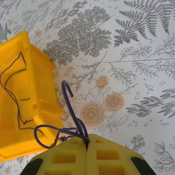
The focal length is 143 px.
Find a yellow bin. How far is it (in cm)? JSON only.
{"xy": [41, 95], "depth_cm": 20.1}
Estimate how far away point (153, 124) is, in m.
0.194
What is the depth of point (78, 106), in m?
0.240
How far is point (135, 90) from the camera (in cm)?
21.3
